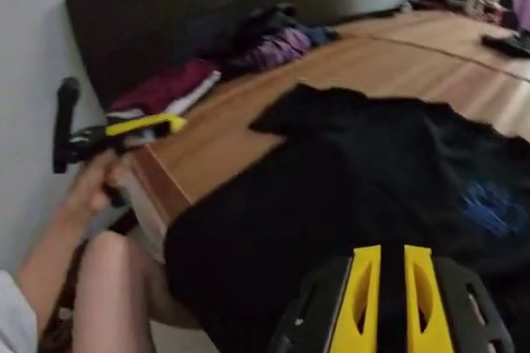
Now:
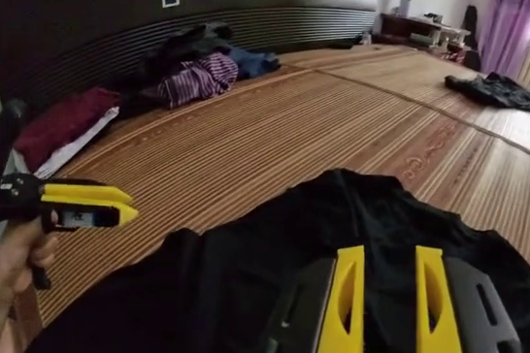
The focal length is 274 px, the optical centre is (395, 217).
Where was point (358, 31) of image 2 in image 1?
[399, 0]
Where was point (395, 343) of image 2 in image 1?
[453, 187]
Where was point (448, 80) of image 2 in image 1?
[484, 38]
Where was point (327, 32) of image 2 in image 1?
[372, 4]
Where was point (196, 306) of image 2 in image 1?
[326, 172]
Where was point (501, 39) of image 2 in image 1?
out of view
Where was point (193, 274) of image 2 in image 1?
[321, 157]
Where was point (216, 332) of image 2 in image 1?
[342, 182]
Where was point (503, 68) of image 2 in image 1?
out of view
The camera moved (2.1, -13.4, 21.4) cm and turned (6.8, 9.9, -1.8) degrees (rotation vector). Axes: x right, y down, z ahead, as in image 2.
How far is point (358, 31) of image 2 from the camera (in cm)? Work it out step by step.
Match in image 1: (399, 0)
Lens distortion: too large to triangulate
Depth ≈ 164.3 cm
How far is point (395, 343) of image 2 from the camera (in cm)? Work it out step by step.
Match in image 1: (453, 187)
Lens distortion: too large to triangulate
Depth ≈ 28.7 cm
